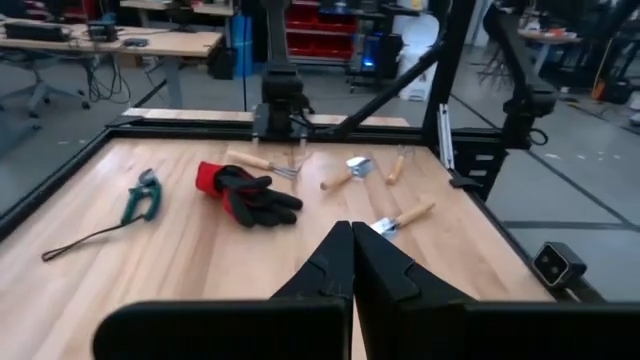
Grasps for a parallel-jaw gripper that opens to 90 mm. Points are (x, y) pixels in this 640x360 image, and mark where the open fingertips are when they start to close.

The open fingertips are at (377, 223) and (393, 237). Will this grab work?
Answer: No

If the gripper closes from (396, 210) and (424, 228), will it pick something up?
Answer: Yes

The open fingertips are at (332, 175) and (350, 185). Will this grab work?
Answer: Yes

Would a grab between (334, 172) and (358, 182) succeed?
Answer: Yes

